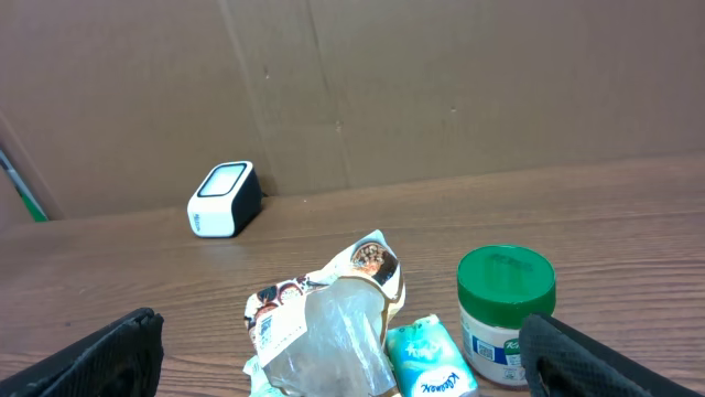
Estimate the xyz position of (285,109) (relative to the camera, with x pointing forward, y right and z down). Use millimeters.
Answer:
(627, -111, -153)

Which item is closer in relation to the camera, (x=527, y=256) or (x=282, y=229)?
(x=527, y=256)

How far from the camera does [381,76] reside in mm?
565

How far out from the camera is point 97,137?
0.759 meters

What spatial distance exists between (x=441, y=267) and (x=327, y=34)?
390 millimetres

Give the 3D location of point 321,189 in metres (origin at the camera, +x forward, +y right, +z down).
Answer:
(0.685, -0.054, -0.015)

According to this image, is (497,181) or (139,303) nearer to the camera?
(139,303)

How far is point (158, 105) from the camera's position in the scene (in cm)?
68.4

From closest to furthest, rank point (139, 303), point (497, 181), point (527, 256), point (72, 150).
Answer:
point (527, 256) < point (139, 303) < point (497, 181) < point (72, 150)

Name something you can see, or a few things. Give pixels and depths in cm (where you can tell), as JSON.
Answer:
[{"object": "teal tissue pack", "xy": [430, 355], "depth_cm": 26.5}, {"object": "clear plastic packet", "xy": [331, 331]}]

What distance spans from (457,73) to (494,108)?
7.9 cm

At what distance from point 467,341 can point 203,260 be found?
0.404 metres

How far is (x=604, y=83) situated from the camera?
1.645ft

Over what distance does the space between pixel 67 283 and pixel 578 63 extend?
0.836 metres

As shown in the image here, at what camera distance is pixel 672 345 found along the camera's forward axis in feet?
0.875

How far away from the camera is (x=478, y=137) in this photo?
0.575 meters

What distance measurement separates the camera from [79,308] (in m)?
0.487

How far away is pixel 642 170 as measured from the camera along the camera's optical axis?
49.9 centimetres
